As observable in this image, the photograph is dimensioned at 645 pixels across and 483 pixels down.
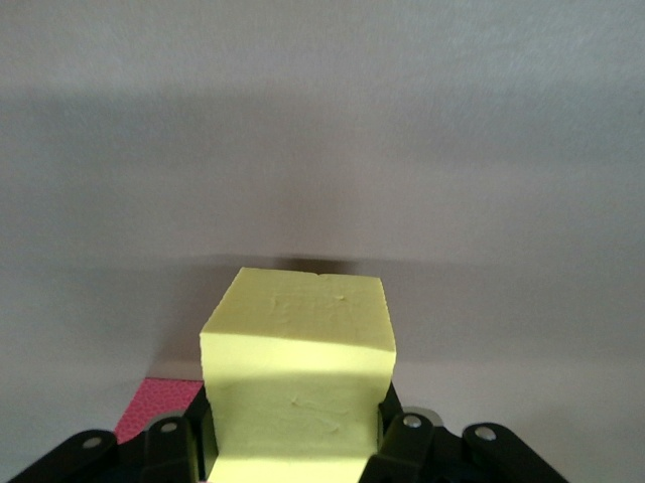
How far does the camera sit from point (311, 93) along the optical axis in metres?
0.168

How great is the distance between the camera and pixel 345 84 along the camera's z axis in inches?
6.57

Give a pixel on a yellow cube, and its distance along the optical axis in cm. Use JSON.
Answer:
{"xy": [297, 382], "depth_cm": 12.0}

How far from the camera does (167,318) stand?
21.2cm

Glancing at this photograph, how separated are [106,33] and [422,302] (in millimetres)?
191

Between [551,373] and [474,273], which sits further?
[551,373]

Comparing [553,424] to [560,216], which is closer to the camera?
[560,216]

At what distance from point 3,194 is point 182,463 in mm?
173

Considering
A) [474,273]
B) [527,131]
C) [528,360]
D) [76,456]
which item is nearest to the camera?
[76,456]

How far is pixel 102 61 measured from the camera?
0.164m

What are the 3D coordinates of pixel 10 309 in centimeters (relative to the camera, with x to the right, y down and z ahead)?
(-17.2, 3.6, 21.1)

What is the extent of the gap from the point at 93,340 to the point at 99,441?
0.133 meters

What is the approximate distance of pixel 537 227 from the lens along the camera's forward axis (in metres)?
0.190

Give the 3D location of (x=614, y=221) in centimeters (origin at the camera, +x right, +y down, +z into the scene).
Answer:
(14.1, -1.0, 18.9)

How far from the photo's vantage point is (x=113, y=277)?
0.665ft

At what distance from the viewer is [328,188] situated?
0.603 feet

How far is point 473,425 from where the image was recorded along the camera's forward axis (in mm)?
111

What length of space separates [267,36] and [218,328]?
12.0 centimetres
